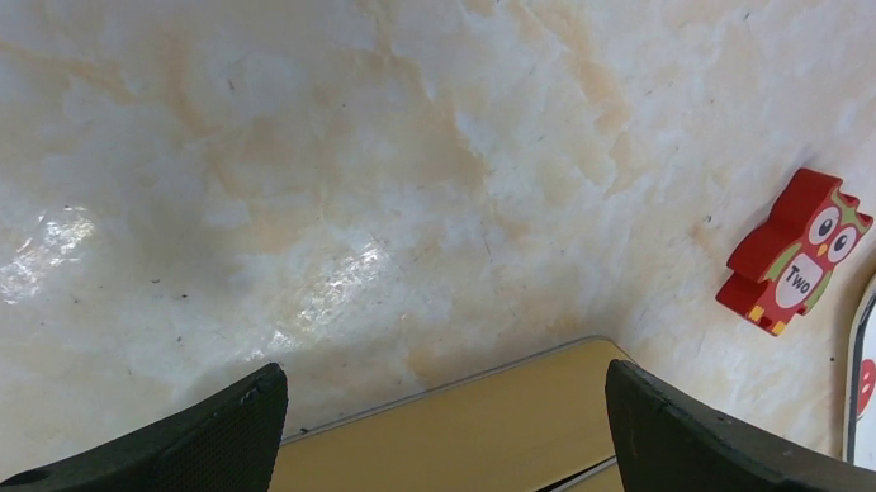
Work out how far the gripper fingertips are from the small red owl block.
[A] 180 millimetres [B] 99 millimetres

A

